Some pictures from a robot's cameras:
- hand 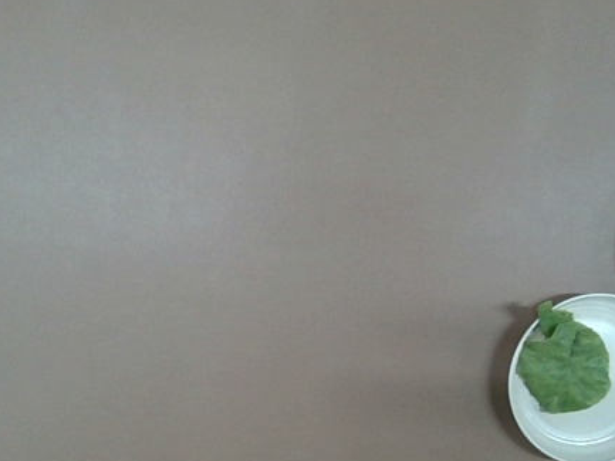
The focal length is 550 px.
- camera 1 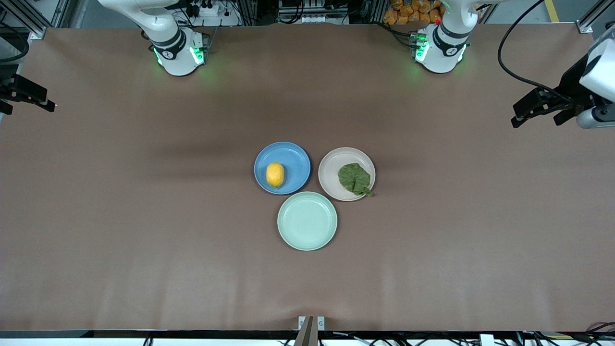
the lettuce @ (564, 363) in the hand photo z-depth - 61.4 centimeters.
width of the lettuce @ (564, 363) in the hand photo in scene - 10.8 centimeters.
